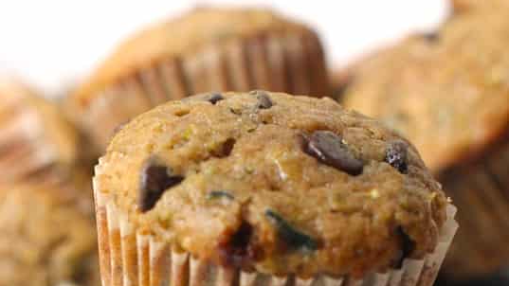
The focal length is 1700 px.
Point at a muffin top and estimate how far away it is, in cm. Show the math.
Position in the image: (275, 186)
Opposite edges: (101, 160), (445, 211)
Apparent size = √((445 - 101)² + (211 - 160)²) = 348 px
Physical size ≈ 6.4 cm
Distance = focal length × physical size / apparent size = 1700 × 6.4 / 348 = 31.3 cm
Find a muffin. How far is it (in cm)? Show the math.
Position in the image: (265, 248)
Opposite edges: (98, 220), (430, 279)
Apparent size = √((430 - 98)² + (279 - 220)²) = 337 px
Physical size ≈ 6.3 cm
Distance = focal length × physical size / apparent size = 1700 × 6.3 / 337 = 31.8 cm
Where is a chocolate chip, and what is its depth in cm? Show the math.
Position in the image: (333, 151)
Opposite edges: (304, 134), (362, 170)
Apparent size = √((362 - 304)² + (170 - 134)²) = 68 px
Physical size ≈ 1.3 cm
Distance = focal length × physical size / apparent size = 1700 × 1.3 / 68 = 32.5 cm
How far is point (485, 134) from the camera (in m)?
0.499
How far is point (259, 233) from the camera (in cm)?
30.4
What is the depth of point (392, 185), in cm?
31.4
